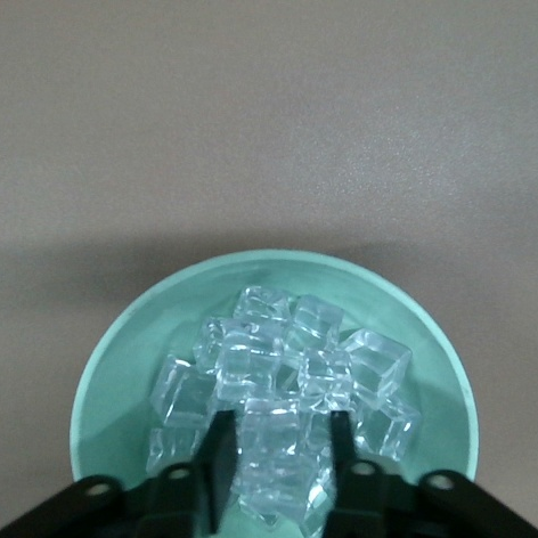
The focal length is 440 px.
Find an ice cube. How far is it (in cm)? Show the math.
Pixel: (315, 324)
Endpoints: (290, 320), (338, 336)
Size in the image = √((338 - 290)² + (336 - 320)²) = 51 px
Real size ≈ 2.0 cm
Depth = focal length · real size / size in the image = 440 · 2.0 / 51 = 17.3 cm
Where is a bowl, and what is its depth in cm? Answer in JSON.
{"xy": [157, 325], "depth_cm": 16.2}
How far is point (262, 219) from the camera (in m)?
0.19
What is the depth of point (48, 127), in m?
0.18
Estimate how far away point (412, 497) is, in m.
0.11
